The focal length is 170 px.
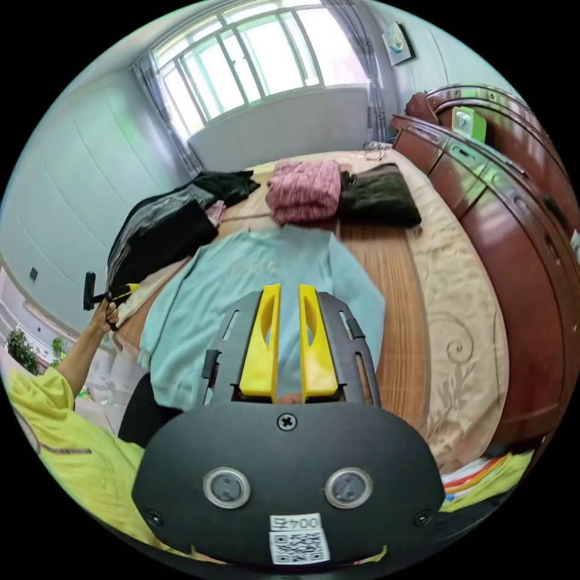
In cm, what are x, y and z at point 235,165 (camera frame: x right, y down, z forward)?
(-78.1, -188.9, 200.4)

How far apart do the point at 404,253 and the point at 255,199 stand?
2.712 feet

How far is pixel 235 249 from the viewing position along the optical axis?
0.663 metres

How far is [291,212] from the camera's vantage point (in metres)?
0.619

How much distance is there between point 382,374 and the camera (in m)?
0.305

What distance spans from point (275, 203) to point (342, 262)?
358 mm

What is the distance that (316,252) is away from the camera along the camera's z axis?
53.4 cm

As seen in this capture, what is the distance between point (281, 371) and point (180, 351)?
338mm

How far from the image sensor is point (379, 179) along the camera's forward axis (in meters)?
0.581

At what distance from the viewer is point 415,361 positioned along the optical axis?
0.294m

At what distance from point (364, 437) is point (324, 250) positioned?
0.523 meters

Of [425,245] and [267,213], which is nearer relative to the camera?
[425,245]

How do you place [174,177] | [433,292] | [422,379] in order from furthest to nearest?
[174,177]
[433,292]
[422,379]

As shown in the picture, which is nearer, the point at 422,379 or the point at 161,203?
the point at 422,379

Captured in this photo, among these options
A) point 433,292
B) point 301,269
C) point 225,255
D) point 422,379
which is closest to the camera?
point 422,379

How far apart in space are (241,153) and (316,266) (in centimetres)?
241.3

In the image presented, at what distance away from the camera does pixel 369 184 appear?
0.587 metres

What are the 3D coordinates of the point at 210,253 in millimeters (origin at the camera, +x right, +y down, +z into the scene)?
(-352, -180, 699)

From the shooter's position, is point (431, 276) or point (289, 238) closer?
point (431, 276)

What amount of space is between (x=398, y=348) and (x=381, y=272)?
0.729 feet

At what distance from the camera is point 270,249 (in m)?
0.606

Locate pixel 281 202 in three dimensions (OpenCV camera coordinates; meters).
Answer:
(-0.025, -0.343, 0.579)

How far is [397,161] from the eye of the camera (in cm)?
74.6
